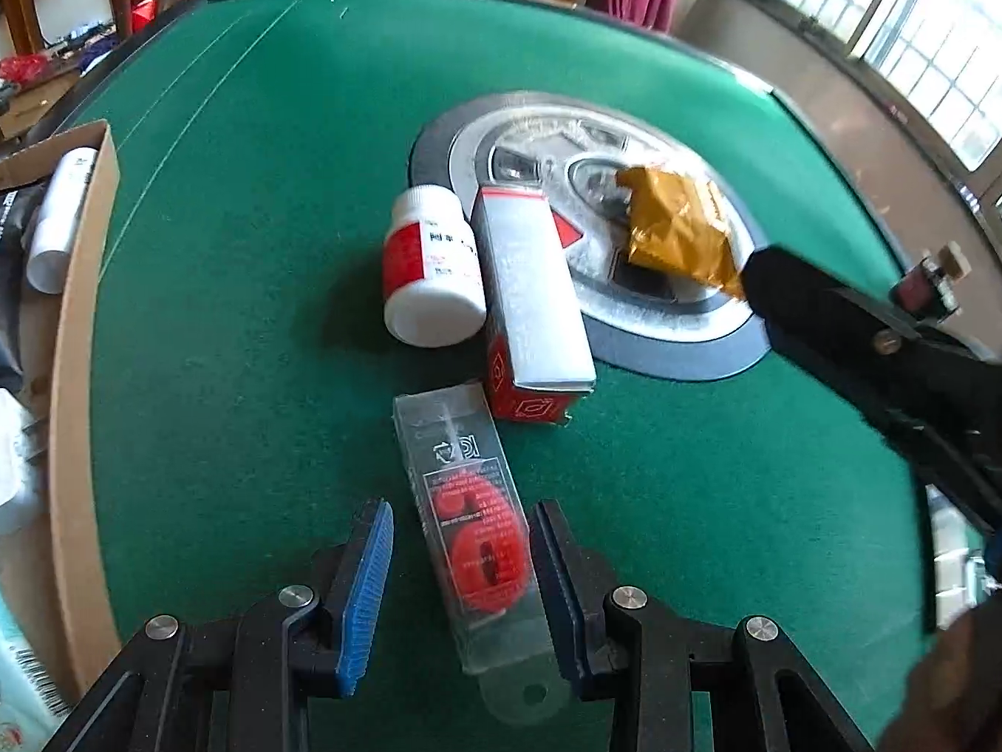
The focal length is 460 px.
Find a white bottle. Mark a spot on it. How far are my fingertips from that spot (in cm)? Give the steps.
Where the fingertips would meet: at (458, 523), depth ≈ 13.1 cm
White bottle: at (431, 266), depth ≈ 14.0 cm
Forward = object depth − fingertip depth = 14.0 − 13.1 = 0.9 cm
Right of the fingertips ≈ -0.8 cm
Down from the fingertips ≈ -7.8 cm
Total distance = √(forward² + right² + down²) = √(0.9² + (-0.8)² + (-7.8)²) = 7.9 cm
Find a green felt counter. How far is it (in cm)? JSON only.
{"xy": [287, 233], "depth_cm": 18.1}
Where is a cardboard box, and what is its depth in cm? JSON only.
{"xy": [84, 336], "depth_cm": 13.7}
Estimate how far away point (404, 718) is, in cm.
11.3
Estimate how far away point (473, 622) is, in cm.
12.0
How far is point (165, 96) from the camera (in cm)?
22.5
